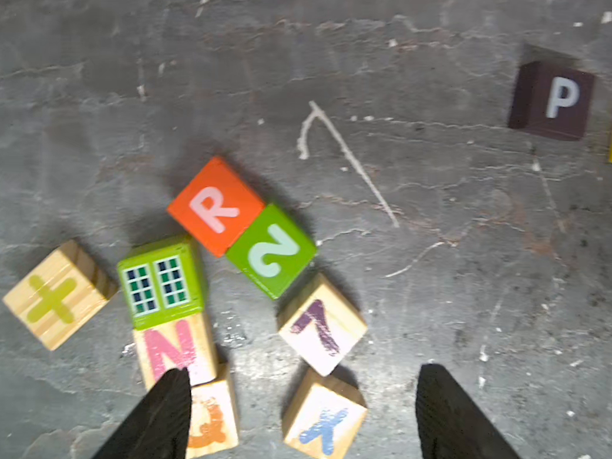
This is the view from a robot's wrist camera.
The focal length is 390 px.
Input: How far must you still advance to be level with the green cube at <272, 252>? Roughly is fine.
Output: 0.07 meters
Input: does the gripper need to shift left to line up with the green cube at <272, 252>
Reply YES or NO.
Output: YES
